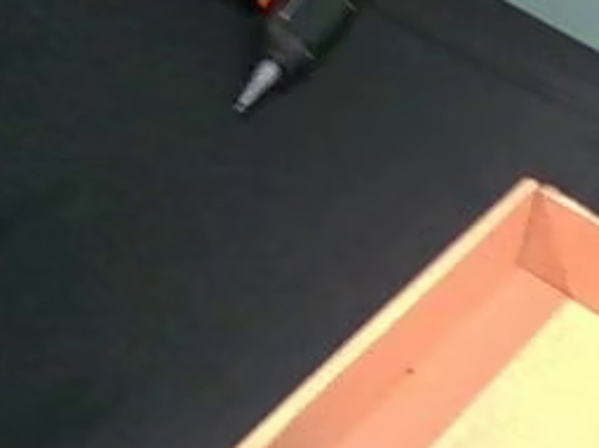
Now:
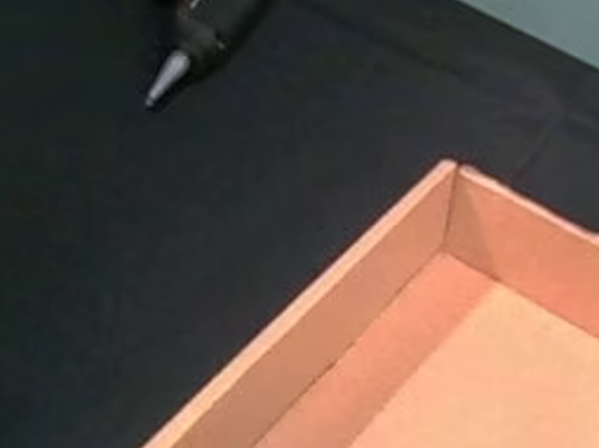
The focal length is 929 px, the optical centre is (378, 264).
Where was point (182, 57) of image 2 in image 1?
[273, 66]
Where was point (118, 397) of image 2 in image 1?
[210, 390]
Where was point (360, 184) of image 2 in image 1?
[439, 196]
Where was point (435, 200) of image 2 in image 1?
[517, 218]
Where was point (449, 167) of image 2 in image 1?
[531, 187]
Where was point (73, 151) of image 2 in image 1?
[168, 152]
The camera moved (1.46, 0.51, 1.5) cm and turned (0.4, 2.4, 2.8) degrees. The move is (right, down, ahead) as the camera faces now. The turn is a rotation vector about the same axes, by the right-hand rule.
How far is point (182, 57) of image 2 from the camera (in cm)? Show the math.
Match in image 1: (273, 66)
Lens distortion: small
Without the rotation = (273, 66) rotated by (-0.4, -2.4, -2.8) degrees = (224, 78)
Disparity in x = 224 − 182 = 42 px
Pixels from centre = 224 − 378 = -154 px
Depth = (focal length × move right − pixels from centre × move ahead) ÷ disparity = (929 × 1.46 − (-154) × 1.5) ÷ 42 = (1356.34 − (-231)) ÷ 42 = 1587.34 ÷ 42 = 37.8 cm
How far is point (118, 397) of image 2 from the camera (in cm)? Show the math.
Match in image 1: (210, 390)
Lens distortion: small
Without the rotation = (210, 390) rotated by (-0.4, -2.4, -2.8) degrees = (176, 407)
Disparity in x = 176 − 118 = 58 px
Pixels from centre = 176 − 378 = -202 px
Depth = (focal length × move right − pixels from centre × move ahead) ÷ disparity = (929 × 1.46 − (-202) × 1.5) ÷ 58 = (1356.34 − (-303)) ÷ 58 = 1659.34 ÷ 58 = 28.6 cm
